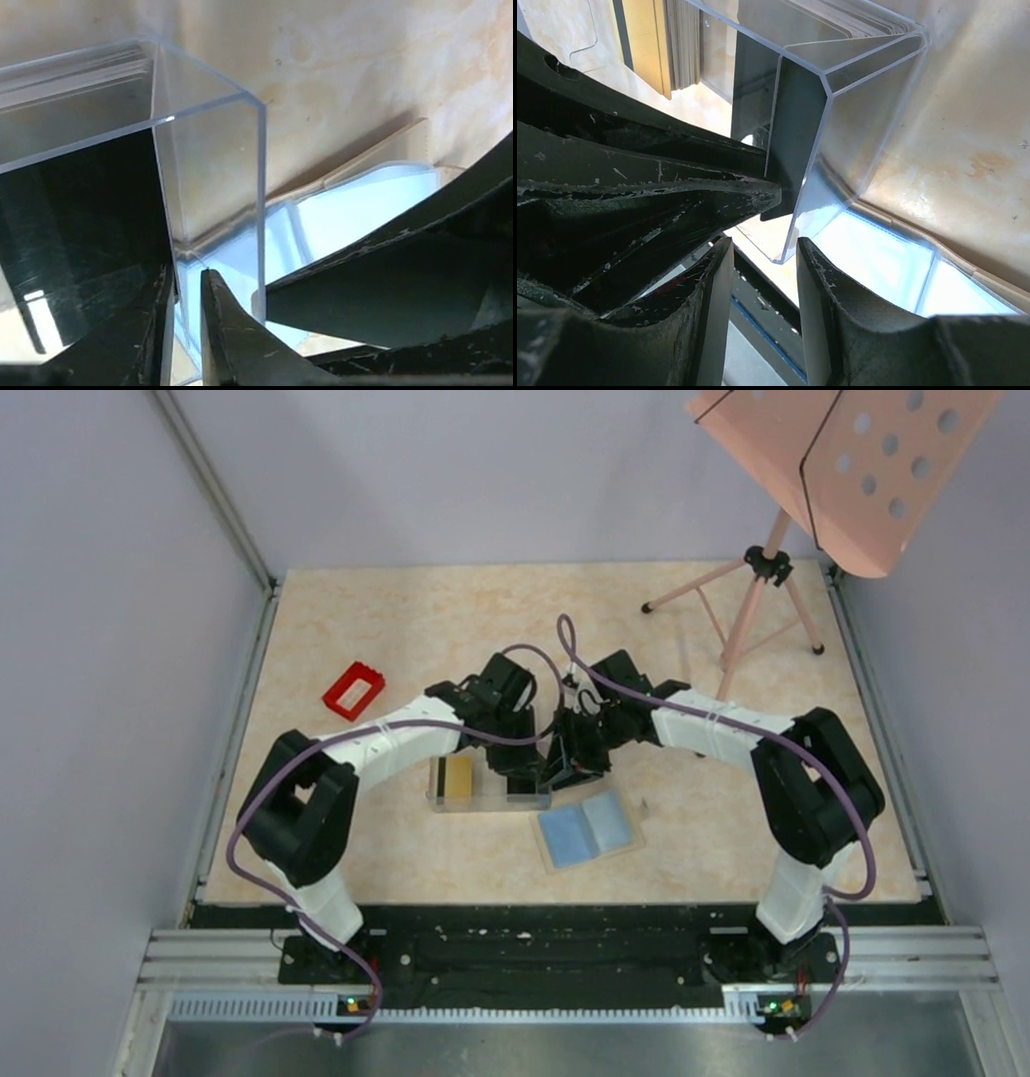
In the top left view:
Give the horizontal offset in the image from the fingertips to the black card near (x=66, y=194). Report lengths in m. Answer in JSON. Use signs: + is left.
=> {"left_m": 0.03}
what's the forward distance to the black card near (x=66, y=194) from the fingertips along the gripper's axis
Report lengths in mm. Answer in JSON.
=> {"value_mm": 14}
